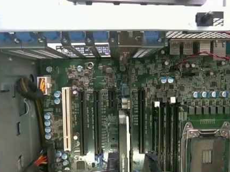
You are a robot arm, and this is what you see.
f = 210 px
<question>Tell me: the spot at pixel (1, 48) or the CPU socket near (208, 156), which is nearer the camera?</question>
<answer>the spot at pixel (1, 48)</answer>
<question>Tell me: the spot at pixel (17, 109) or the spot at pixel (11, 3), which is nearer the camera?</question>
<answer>the spot at pixel (17, 109)</answer>
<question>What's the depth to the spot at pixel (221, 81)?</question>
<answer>11.6 inches</answer>
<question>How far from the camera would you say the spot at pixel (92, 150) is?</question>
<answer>11.6 inches</answer>
